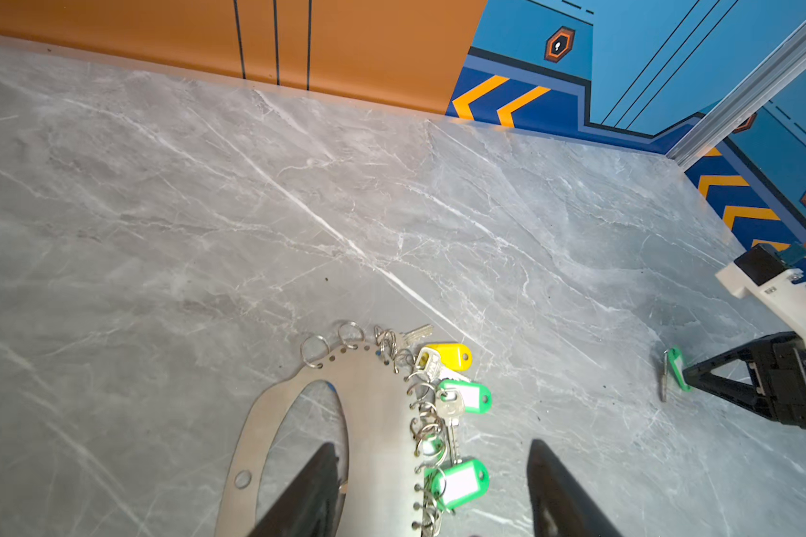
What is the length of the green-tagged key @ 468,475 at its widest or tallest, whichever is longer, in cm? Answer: Approximately 4.6 cm.
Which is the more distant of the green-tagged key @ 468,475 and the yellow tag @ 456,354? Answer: The yellow tag.
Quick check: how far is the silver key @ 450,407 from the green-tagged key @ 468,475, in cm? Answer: Approximately 4.6 cm.
